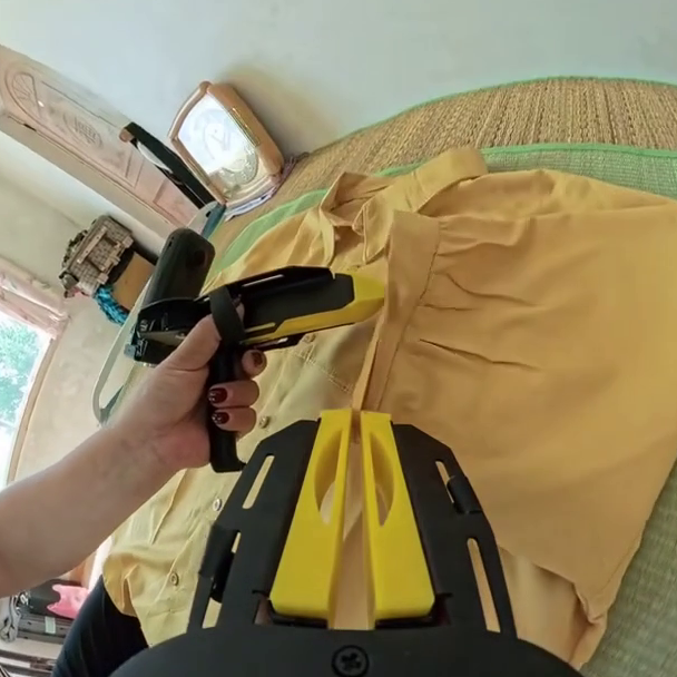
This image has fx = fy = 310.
For this image, is the camera closer to the surface at (634,372) or not, when compared with the surface at (408,561)?
Answer:
No.
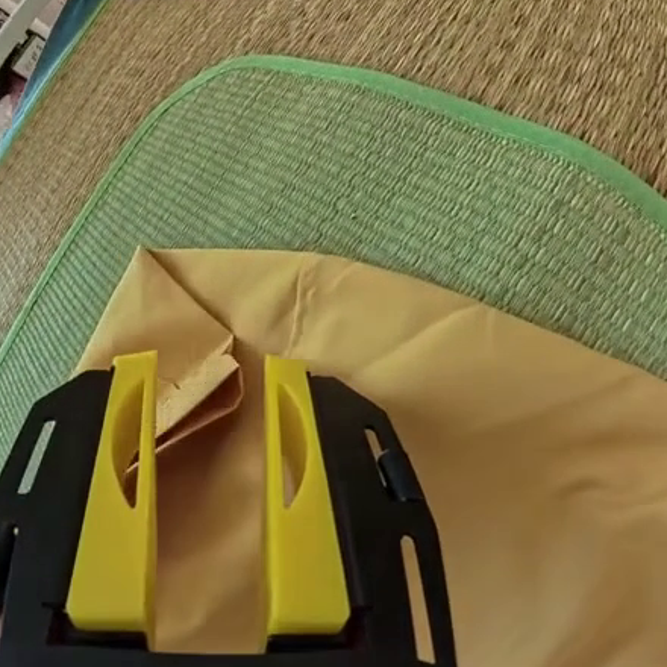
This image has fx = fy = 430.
For this image, is the camera closer to the surface at (237,325) or not, when compared with the surface at (479,222)?
Answer:
No.
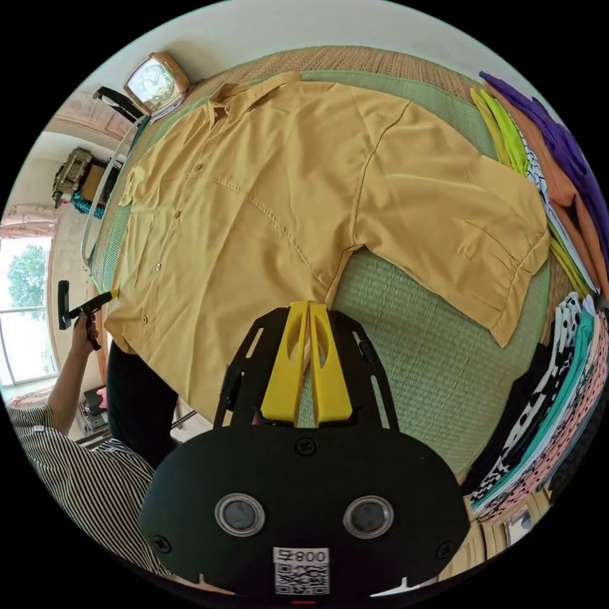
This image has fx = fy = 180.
For this image, is the camera closer to the surface at (412,354) or not, when compared with the surface at (200,313)?
Answer:
Yes.
